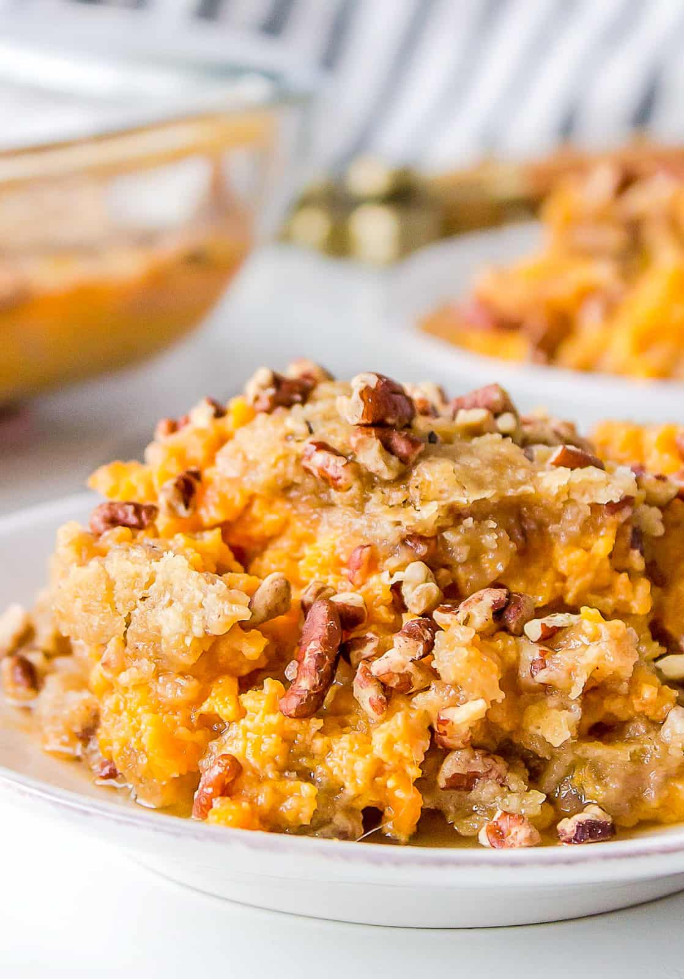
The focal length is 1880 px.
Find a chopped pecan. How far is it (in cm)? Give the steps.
Position in the image: (314, 661)
Opposite edges: (298, 717), (330, 599)
Apparent span = sqrt((330 - 298)**2 + (717 - 599)**2) = 122 px
Physical span ~ 1.8 cm
Distance = focal length * physical span / apparent span = 1880 * 1.8 / 122 = 27.7 cm
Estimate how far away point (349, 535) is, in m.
0.30
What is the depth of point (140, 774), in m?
0.28
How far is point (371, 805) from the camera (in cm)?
27.7
